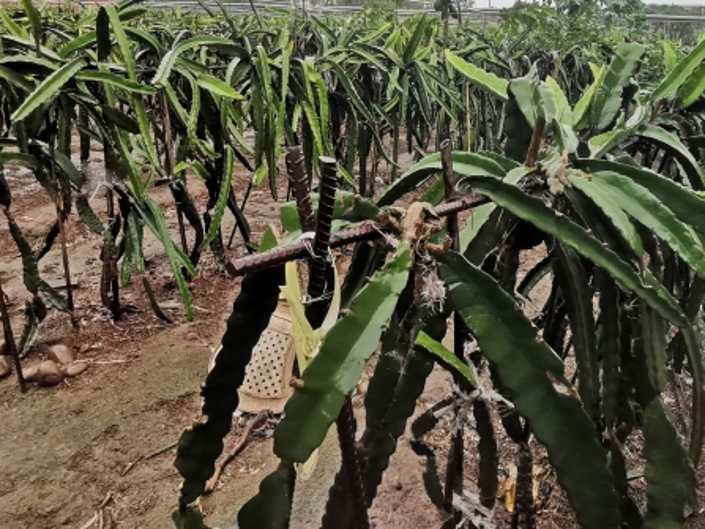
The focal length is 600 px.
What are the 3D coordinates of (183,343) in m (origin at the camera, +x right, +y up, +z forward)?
(-0.53, -0.24, 2.11)

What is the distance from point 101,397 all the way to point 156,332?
0.34m

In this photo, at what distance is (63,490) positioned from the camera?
1577 millimetres

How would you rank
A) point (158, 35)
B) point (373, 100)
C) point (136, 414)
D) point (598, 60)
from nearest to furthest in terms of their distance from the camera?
1. point (136, 414)
2. point (158, 35)
3. point (373, 100)
4. point (598, 60)

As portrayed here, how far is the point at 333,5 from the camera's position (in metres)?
10.6

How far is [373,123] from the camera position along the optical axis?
2263 millimetres

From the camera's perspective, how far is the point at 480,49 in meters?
3.11

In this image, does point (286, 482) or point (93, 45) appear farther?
point (93, 45)

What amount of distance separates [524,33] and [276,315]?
2615 millimetres

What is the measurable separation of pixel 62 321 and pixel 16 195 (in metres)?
1.61

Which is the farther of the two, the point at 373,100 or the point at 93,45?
the point at 373,100

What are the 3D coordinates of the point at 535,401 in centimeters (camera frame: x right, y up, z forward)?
(16, -11, 51)

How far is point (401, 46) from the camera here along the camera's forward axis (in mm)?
2773

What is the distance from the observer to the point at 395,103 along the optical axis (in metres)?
2.43

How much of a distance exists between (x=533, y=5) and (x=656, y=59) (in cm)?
116

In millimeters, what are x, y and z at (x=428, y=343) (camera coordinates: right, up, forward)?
(75, -73, 584)

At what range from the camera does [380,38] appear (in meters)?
2.84

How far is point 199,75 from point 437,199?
3.65 ft

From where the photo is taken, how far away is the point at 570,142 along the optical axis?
65cm

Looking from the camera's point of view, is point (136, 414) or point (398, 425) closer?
point (398, 425)

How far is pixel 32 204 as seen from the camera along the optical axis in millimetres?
3376

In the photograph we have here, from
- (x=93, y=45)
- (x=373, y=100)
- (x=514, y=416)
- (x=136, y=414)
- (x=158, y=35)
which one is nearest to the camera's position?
(x=514, y=416)

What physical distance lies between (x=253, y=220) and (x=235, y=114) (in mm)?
1237
